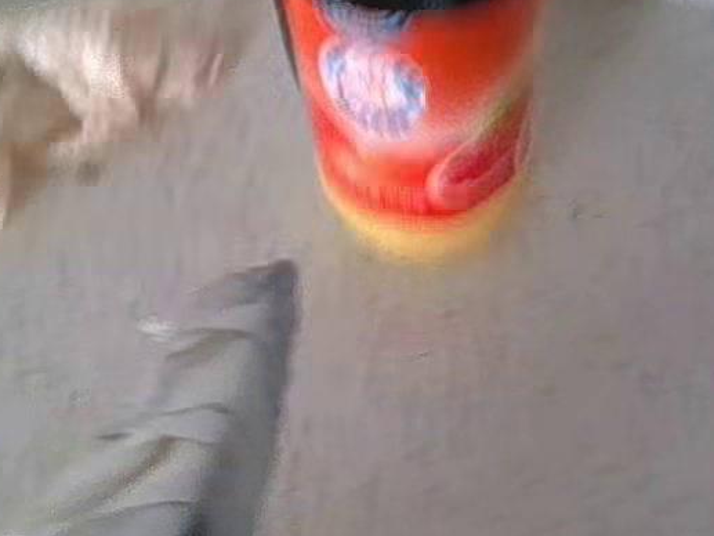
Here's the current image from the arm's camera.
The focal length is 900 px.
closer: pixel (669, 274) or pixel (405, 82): Pixel (405, 82).
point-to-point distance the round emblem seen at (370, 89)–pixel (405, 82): 0.3 inches.
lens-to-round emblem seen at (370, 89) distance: 7.8 inches.
